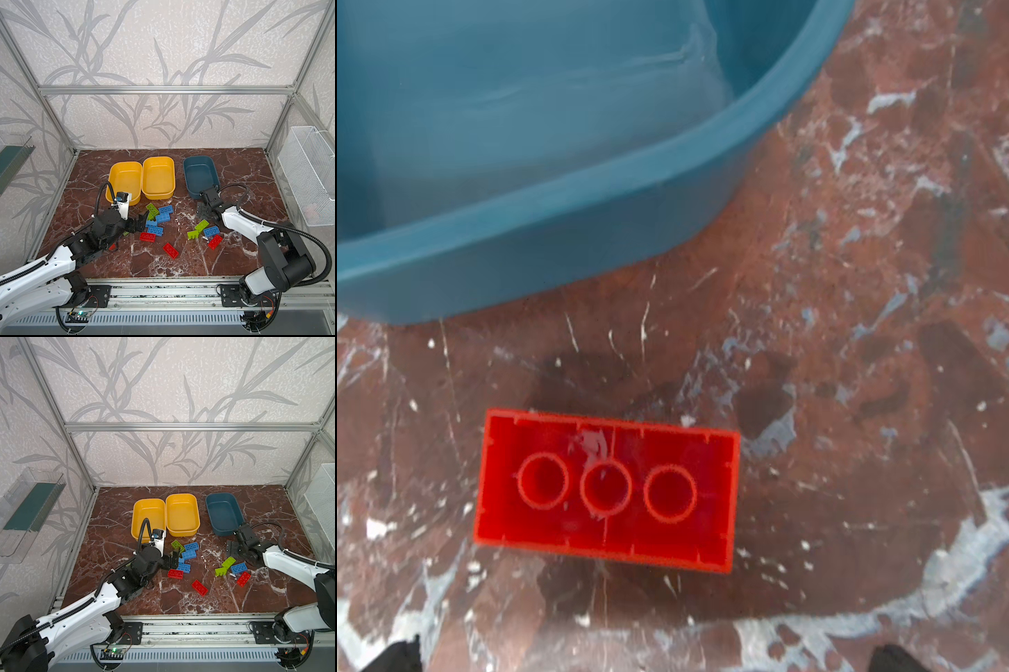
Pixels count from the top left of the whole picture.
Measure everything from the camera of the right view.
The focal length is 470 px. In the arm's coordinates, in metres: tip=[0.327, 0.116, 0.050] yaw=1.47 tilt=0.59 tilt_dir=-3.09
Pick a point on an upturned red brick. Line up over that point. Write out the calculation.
Upturned red brick: pixel (606, 493)
Where the gripper would land: (646, 601)
Gap right in the image ~ -0.008 m
Gap up in the image ~ 0.030 m
Image right, in the arm's axes = (cos(yaw), sin(yaw)) = (cos(1.47), sin(1.47)) = (0.101, 0.995)
Image up, in the arm's axes = (-sin(yaw), cos(yaw)) = (-0.995, 0.101)
Move = gap right * image right + gap up * image up = -0.008 * (0.101, 0.995) + 0.030 * (-0.995, 0.101) = (-0.031, -0.005) m
Goal = tip + move = (0.327, 0.116) + (-0.031, -0.005) = (0.296, 0.111) m
Length of the move = sqrt((-0.031)**2 + (-0.005)**2) = 0.031 m
Already lined up (within 0.02 m)? 0.031 >= 0.02, so no
